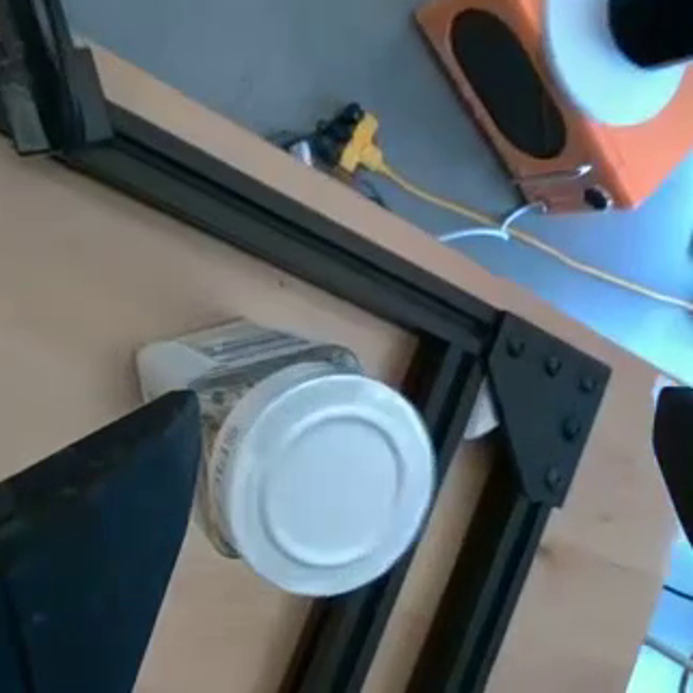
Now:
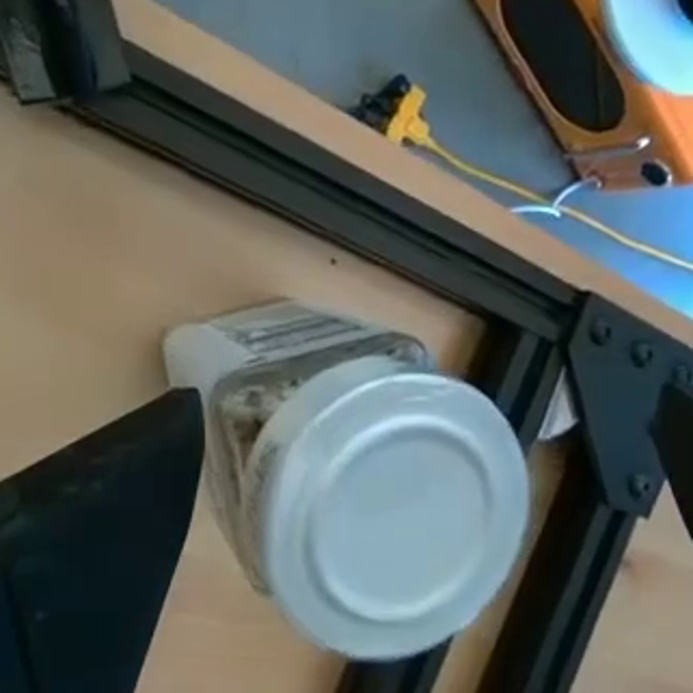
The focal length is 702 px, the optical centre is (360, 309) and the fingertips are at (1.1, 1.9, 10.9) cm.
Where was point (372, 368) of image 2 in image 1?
[309, 371]
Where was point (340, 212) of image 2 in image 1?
[289, 243]
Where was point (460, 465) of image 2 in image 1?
[378, 444]
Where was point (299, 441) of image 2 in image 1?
[252, 427]
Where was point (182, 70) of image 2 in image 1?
[157, 126]
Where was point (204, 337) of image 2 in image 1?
[173, 352]
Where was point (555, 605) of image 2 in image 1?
[482, 586]
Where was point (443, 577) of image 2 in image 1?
[367, 532]
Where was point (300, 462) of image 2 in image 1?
[253, 444]
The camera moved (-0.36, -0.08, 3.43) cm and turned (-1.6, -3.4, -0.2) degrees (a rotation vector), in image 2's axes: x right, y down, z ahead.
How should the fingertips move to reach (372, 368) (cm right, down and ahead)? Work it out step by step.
Same point in image 1: (309, 371)
Lens distortion: small
With the camera's turn undone = (309, 371) rotated by (1.6, 3.4, 0.2) degrees = (351, 351)
Parallax in x = 351 − 372 = -21 px
Pixels from centre = 351 − 360 = -9 px
Depth = (focal length × move right − pixels from centre × move ahead) ÷ parallax = (702 × (-0.36) − (-9) × 3.43) ÷ (-21) = (-252.72 − (-30.87)) ÷ (-21) = -221.85 ÷ (-21) = 10.6 cm
Right of the camera = (x − centre x) × depth ÷ focal length = (372 − 360) × 10.6 ÷ 702 = 0.2 cm
Down from the camera = (y − centre y) × depth ÷ focal length = (368 − 309) × 10.6 ÷ 702 = 0.9 cm
Offset = (right, down, depth) − fingertips = (0.2, 0.9, 10.6) − (1.1, 1.9, 10.9) = (-0.9, -1.0, -0.3) cm
If I closed now, would that point be between the fingertips? maybe
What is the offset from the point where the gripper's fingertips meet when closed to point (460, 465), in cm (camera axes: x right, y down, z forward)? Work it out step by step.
Same point in image 1: (378, 444)
Lens distortion: small
With the camera's turn undone = (378, 444) rotated by (1.6, 3.4, 0.2) degrees = (419, 424)
Parallax in x = 419 − 460 = -41 px
Pixels from centre = 419 − 360 = 59 px
Depth = (focal length × move right − pixels from centre × move ahead) ÷ parallax = (702 × (-0.36) − 59 × 3.43) ÷ (-41) = (-252.72 − 202.37) ÷ (-41) = -455.09 ÷ (-41) = 11.1 cm
Right of the camera = (x − centre x) × depth ÷ focal length = (460 − 360) × 11.1 ÷ 702 = 1.6 cm
Down from the camera = (y − centre y) × depth ÷ focal length = (465 − 309) × 11.1 ÷ 702 = 2.5 cm
Offset = (right, down, depth) − fingertips = (1.6, 2.5, 11.1) − (1.1, 1.9, 10.9) = (0.5, 0.6, 0.2) cm
If I closed now, would that point be between the fingertips? yes
